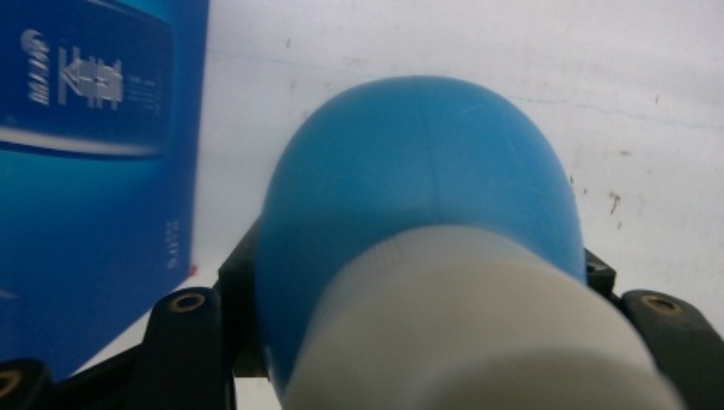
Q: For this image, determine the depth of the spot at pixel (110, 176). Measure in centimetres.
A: 15.9 cm from the camera.
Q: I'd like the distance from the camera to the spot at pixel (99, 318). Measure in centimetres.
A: 16.9 cm or so.
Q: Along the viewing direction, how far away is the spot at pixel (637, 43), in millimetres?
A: I'd say 239 mm.
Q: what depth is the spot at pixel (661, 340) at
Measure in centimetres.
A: I'd estimate 7.0 cm.
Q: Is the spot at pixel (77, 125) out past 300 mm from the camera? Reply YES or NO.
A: NO
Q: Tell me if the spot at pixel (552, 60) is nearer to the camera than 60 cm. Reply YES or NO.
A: YES
